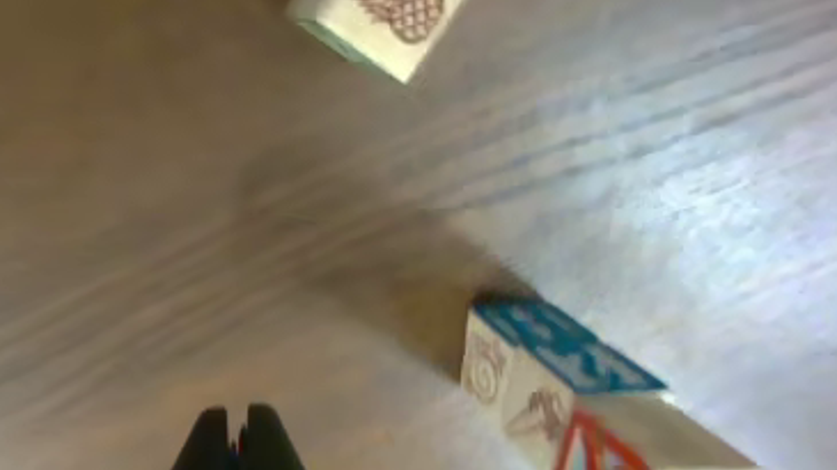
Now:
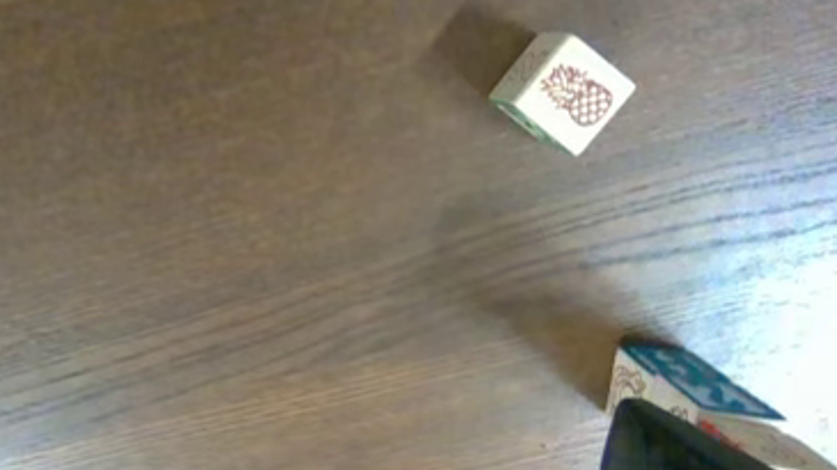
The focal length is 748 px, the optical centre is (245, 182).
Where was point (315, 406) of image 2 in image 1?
[107, 440]
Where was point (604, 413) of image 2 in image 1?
[459, 388]
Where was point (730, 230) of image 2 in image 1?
[586, 154]
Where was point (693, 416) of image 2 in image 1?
[566, 405]
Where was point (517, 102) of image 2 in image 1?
[323, 17]
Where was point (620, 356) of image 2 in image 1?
[473, 320]
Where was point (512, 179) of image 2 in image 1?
[327, 120]
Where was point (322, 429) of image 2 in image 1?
[120, 466]
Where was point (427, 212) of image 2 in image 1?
[222, 174]
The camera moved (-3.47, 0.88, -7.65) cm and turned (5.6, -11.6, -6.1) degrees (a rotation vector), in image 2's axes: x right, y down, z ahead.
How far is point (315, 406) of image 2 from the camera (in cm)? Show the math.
In image 1: (107, 440)
Lens distortion: small
Corrected for the turn = (107, 440) rotated by (-5.6, 11.6, 6.1) degrees = (227, 510)
Disparity in y = 510 − 406 = 104 px
Pixels from centre = 510 − 182 = 328 px
Depth = (focal length × move down − pixels from centre × move ahead) / disparity = (748 × 0.88 − 328 × (-7.65)) / 104 = (658.24 − (-2509.2)) / 104 = 3167.44 / 104 = 30.5 cm
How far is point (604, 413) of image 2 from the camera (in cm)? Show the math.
In image 1: (459, 388)
Lens distortion: small
Corrected for the turn = (459, 388) rotated by (-5.6, 11.6, 6.1) degrees = (616, 523)
Disparity in y = 523 − 413 = 110 px
Pixels from centre = 523 − 182 = 341 px
Depth = (focal length × move down − pixels from centre × move ahead) / disparity = (748 × 0.88 − 341 × (-7.65)) / 110 = (658.24 − (-2608.65)) / 110 = 3266.89 / 110 = 29.7 cm
